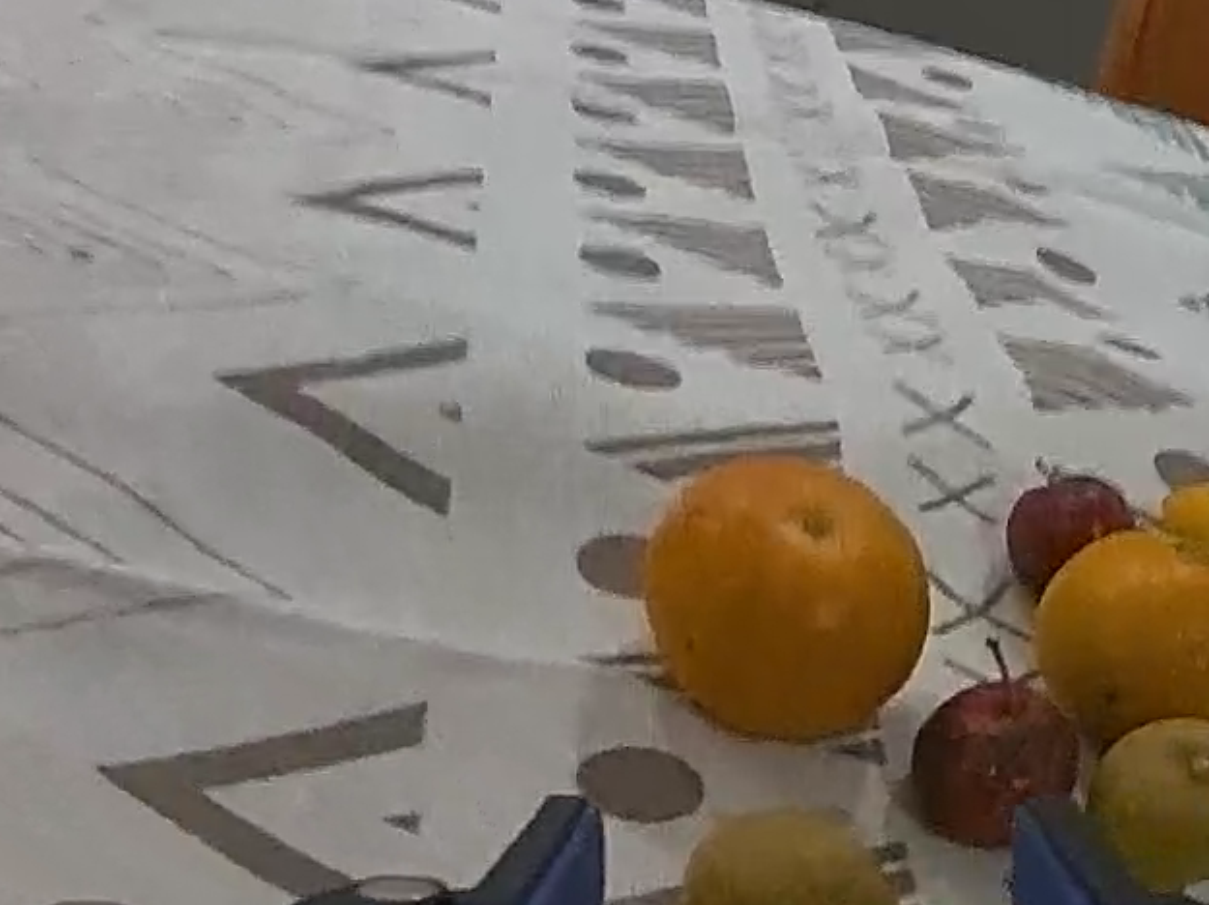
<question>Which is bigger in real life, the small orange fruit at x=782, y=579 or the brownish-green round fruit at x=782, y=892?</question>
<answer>The small orange fruit.</answer>
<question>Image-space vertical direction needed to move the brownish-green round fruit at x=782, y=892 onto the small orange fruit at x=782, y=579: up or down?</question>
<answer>Up.</answer>
